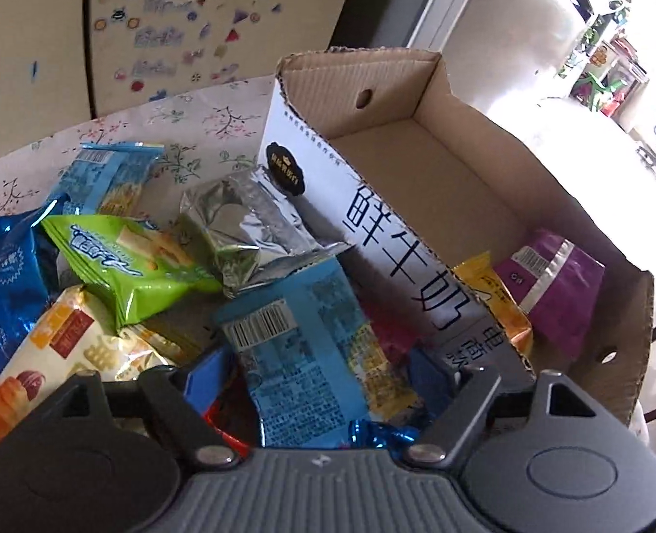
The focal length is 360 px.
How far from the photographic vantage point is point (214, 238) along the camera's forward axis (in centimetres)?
17.4

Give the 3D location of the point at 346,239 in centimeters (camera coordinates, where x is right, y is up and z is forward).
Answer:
(1.0, 1.6, 20.3)

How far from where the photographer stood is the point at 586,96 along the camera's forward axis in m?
2.421

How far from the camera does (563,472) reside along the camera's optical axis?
0.159ft

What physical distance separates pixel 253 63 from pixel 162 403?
1.099 feet

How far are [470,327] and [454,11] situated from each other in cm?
32.8

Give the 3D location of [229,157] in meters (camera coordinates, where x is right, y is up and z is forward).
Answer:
(-0.073, 0.081, 0.251)

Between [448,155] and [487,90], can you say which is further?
[487,90]

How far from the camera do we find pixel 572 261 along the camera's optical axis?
0.227 meters

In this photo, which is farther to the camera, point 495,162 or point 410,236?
point 495,162

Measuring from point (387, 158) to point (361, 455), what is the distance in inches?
10.24

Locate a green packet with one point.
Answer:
[132,259]

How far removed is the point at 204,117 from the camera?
273 mm

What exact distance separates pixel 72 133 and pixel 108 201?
0.111 meters

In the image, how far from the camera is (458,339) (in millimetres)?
169

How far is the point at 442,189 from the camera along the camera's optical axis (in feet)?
0.944

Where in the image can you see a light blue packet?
(306, 341)

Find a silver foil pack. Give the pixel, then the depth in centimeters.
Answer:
(248, 230), 17.8 centimeters

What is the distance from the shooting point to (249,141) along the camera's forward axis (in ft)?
0.880

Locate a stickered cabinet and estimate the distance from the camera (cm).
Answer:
(156, 38), 22.2 cm
